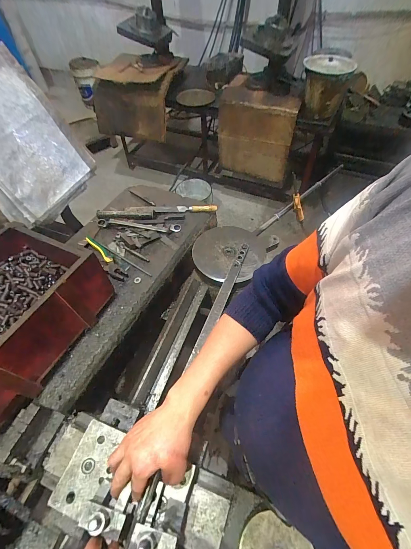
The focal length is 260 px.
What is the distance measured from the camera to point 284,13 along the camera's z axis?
4.591ft

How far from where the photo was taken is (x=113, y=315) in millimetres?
634

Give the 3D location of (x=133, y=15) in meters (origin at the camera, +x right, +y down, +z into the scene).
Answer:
(-0.398, -1.436, 1.467)

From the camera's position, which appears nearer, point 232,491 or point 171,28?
point 232,491

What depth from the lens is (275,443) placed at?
350 millimetres

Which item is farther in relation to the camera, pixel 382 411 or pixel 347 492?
pixel 347 492

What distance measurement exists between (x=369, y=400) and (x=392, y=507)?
6.5 centimetres

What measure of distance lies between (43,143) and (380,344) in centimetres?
79.7

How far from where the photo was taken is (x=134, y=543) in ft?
1.033

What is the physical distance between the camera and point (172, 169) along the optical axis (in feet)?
7.522

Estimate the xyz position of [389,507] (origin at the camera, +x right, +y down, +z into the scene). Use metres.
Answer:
(0.126, 0.159, 0.180)

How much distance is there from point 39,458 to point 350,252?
1.780 ft

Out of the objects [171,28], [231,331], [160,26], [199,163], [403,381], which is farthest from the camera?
[199,163]

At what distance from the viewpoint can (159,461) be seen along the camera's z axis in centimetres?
32.3

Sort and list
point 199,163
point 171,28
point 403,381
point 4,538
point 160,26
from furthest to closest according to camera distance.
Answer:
point 199,163, point 171,28, point 160,26, point 4,538, point 403,381

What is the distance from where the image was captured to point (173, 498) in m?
0.367

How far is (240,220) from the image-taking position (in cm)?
206.3

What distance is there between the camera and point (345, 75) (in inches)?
52.18

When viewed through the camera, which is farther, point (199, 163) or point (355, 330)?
point (199, 163)

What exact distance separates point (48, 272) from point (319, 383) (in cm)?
58.8

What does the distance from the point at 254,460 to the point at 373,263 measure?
30.3cm

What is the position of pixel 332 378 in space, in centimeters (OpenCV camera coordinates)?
(11.5, 9.4, 23.9)

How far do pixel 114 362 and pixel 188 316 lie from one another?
9.03 inches
